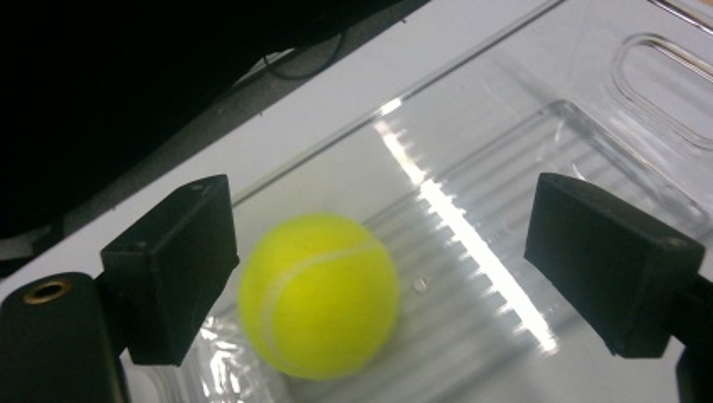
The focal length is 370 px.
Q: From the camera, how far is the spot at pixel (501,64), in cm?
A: 23.1cm
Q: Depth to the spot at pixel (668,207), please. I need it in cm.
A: 16.9cm
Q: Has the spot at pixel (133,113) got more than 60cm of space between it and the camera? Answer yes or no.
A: yes
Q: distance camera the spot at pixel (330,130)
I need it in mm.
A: 246mm
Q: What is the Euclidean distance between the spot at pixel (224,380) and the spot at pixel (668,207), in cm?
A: 23.3cm
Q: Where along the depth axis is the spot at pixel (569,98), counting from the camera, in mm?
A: 208mm
